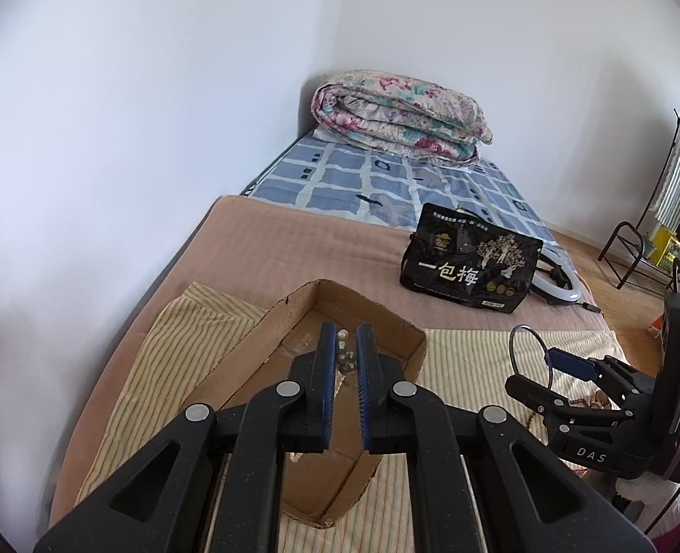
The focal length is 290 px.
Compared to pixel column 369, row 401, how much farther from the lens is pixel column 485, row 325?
381 mm
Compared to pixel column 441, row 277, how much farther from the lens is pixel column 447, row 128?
522 mm
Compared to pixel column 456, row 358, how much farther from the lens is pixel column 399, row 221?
285 mm
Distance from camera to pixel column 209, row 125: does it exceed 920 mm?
no
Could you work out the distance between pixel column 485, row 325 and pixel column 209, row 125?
612 mm
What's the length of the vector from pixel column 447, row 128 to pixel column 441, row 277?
824 mm
